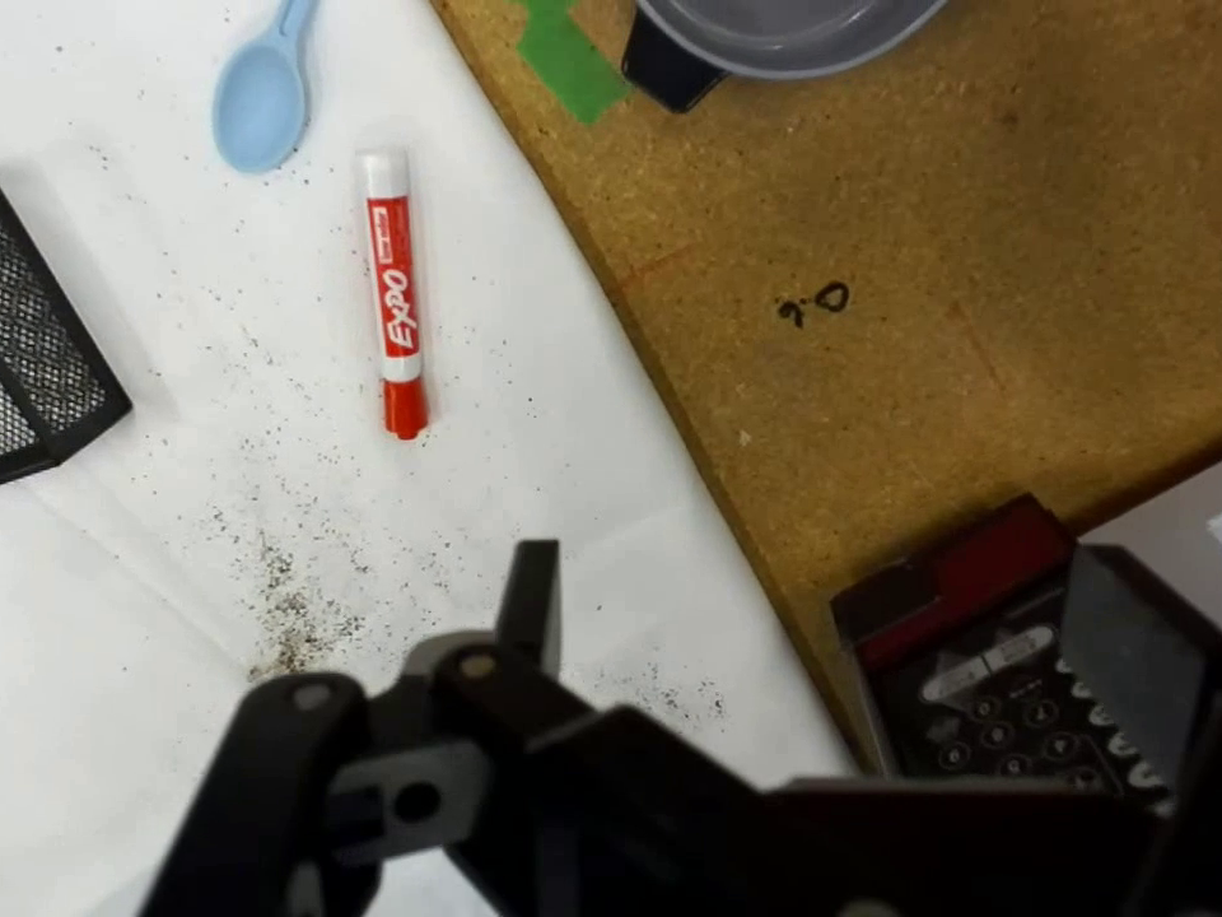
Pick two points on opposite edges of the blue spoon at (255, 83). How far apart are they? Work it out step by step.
True size ≈ 3.3 cm
Edge pixels: (220, 81), (306, 88)
Apparent size = √((306 − 220)² + (88 − 81)²) = 86 px
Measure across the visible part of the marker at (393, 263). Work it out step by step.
True size ≈ 11.9 cm
Edge pixels: (382, 149), (410, 438)
Apparent size = √((410 − 382)² + (438 − 149)²) = 290 px
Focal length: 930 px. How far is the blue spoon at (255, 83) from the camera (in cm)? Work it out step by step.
Depth = focal length × true size / apparent size = 930 × 3.3 / 86 = 35.7 cm
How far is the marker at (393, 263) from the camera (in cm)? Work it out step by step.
Depth = focal length × true size / apparent size = 930 × 11.9 / 290 = 38.2 cm
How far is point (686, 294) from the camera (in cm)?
39.1
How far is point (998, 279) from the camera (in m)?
0.386
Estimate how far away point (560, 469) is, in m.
0.422
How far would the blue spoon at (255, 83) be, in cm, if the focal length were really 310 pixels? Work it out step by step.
Depth = focal length × true size / apparent size = 310 × 3.3 / 86 = 11.9 cm
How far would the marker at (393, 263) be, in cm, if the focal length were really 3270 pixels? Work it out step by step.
Depth = focal length × true size / apparent size = 3270 × 11.9 / 290 = 134.2 cm
